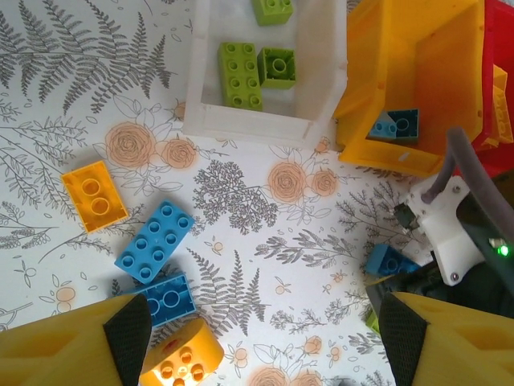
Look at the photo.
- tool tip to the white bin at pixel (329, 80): 8.2 in
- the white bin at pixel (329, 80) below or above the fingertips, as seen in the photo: above
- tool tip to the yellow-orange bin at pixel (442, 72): 13.7 in
